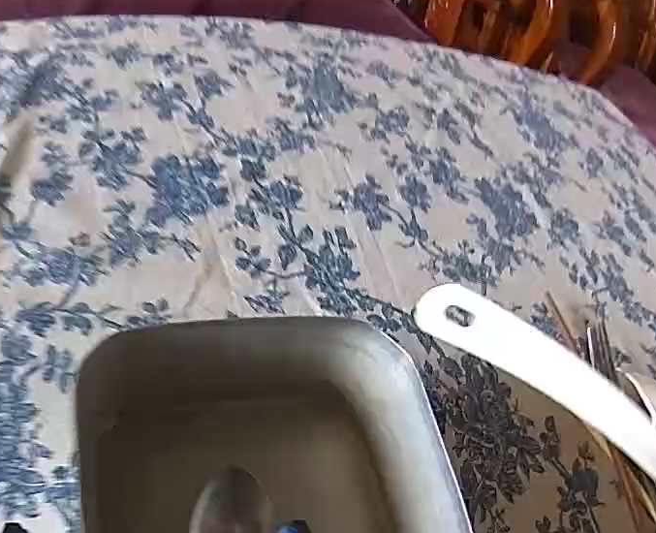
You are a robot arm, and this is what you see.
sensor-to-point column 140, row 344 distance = 198 millimetres
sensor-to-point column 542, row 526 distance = 248 millimetres
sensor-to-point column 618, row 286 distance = 408 millimetres
